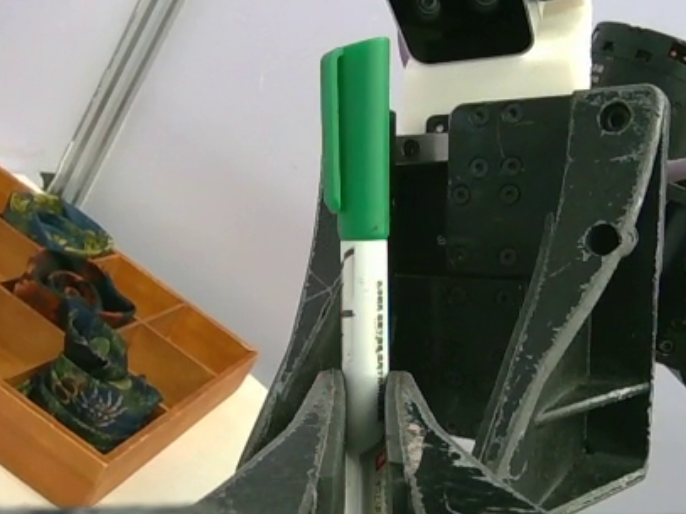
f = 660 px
For the spot at pixel <17, 224> and the spot at pixel <381, 354>, whose distance to the camera is larger? spot at pixel <17, 224>
How far into the scene is the spot at pixel <609, 214>, counting from the camera in centimetres? A rough figure will do. Just the number. 15
what is distance between the spot at pixel <346, 226> and the spot at pixel <609, 214>
Answer in centimetres. A rough figure will do. Just the number. 6
Determine whether the spot at pixel <346, 226> or the spot at pixel <289, 122> is closer to the camera. spot at pixel <346, 226>
Tell me the distance from the viewpoint to the spot at pixel <631, 147>. Answer in centimetres. A rough figure will do. Just the number. 16
How far into the scene is the spot at pixel <208, 155>, counting from the camera in centimetres? A rough figure will do. Just the number. 81
